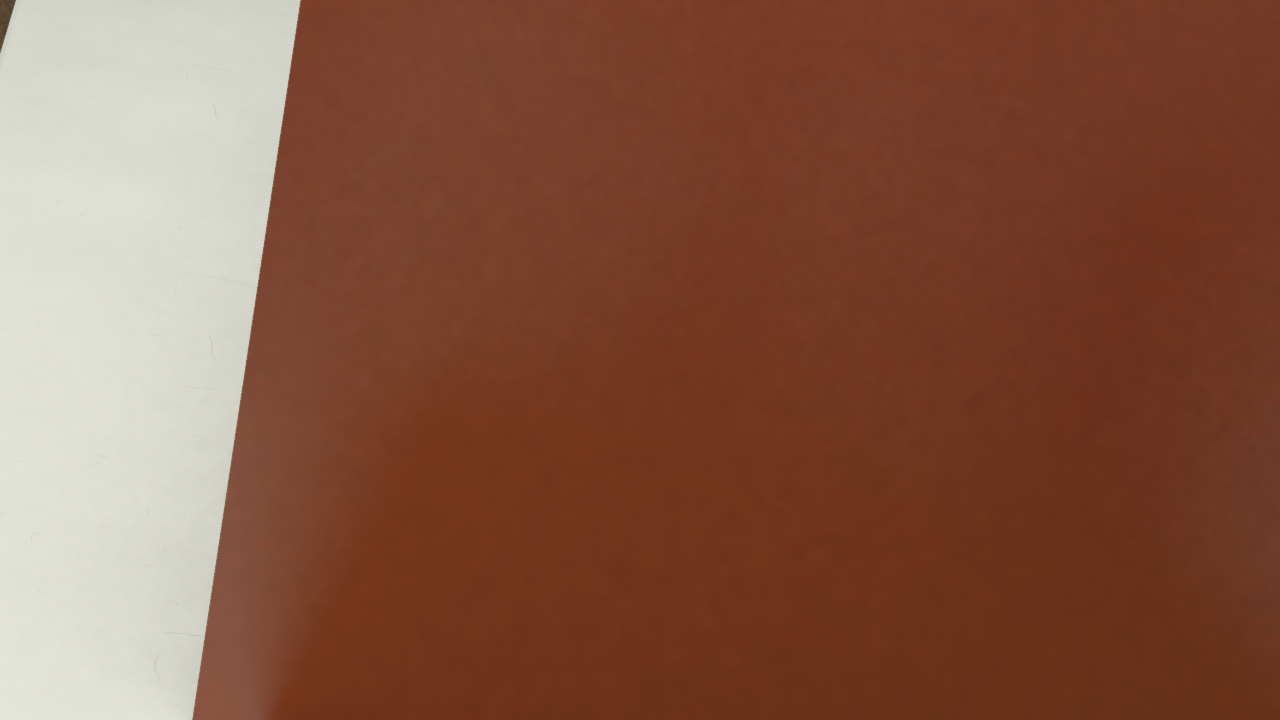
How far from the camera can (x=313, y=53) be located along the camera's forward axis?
36.1 centimetres

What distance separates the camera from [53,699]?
0.422 m

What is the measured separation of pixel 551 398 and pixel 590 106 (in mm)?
58

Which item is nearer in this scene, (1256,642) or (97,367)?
(1256,642)

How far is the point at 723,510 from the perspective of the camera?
40.0 cm

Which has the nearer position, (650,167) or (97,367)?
(650,167)

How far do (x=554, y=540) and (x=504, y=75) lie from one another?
0.095 meters

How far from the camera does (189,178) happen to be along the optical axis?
2.226ft

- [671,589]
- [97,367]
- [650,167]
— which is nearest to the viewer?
[650,167]

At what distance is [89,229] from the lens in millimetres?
627

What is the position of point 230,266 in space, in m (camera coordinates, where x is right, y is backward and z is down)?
(-0.124, -0.625, -0.028)

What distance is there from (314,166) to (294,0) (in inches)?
20.67

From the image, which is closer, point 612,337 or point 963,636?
point 612,337

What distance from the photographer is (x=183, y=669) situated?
440 mm

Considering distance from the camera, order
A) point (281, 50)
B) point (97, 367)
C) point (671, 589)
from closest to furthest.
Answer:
point (671, 589), point (97, 367), point (281, 50)

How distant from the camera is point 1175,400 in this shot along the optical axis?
1.275 ft

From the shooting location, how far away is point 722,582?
40.7cm

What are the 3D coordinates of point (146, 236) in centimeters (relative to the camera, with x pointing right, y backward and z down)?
(-15.1, -63.1, -3.8)

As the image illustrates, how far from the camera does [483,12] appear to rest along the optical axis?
14.09 inches

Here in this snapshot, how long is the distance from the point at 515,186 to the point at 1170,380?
128mm

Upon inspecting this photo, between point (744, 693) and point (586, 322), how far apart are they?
88mm

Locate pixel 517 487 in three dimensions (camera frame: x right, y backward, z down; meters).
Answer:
(-0.024, -0.398, 0.025)

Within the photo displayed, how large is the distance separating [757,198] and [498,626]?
0.104m
